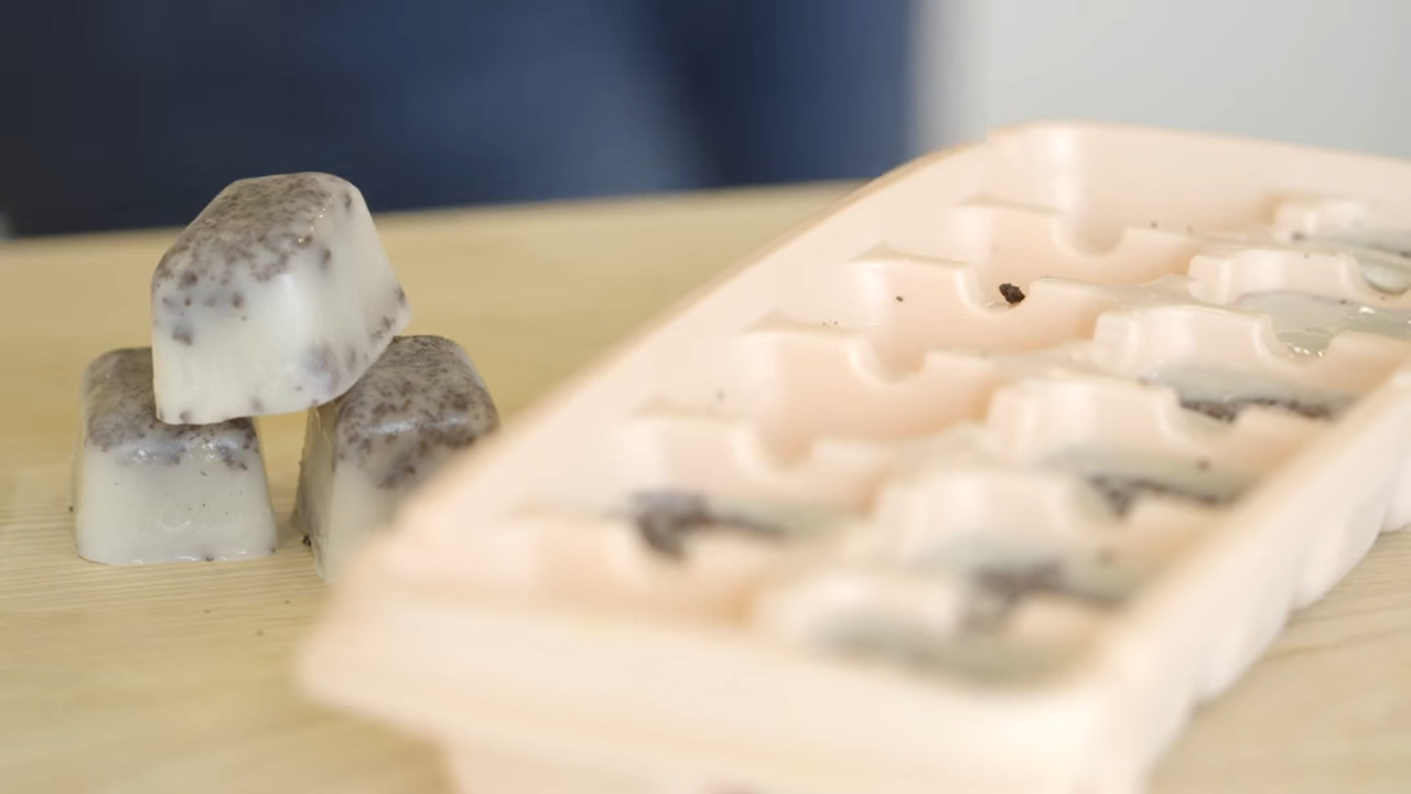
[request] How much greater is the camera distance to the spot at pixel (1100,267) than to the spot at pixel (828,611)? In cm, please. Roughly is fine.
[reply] Roughly 12 cm
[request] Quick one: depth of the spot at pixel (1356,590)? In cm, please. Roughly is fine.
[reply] Roughly 35 cm
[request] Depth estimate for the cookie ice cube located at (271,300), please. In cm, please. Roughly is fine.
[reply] Roughly 35 cm
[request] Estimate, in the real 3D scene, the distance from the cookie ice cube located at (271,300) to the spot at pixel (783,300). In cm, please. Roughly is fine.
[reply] Roughly 7 cm
